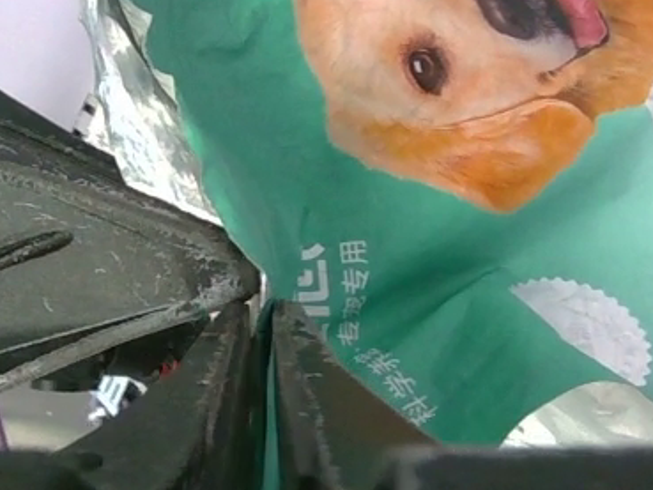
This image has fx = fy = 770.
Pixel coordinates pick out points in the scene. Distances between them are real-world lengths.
the point at (x=487, y=61) ↔ the point at (x=460, y=98) distance	0.6 inches
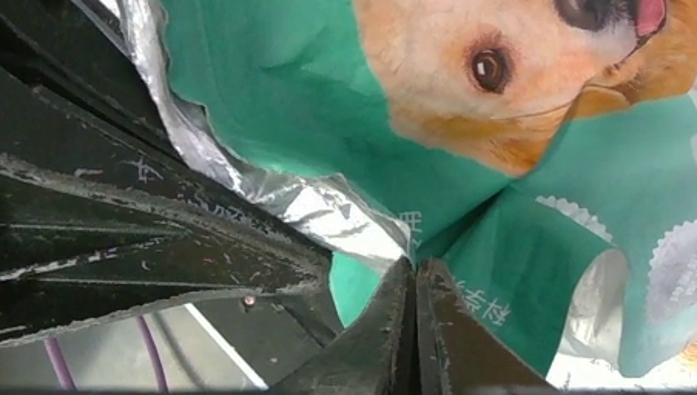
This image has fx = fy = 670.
the point at (x=648, y=181) ↔ the point at (x=580, y=222) distance	1.1 inches
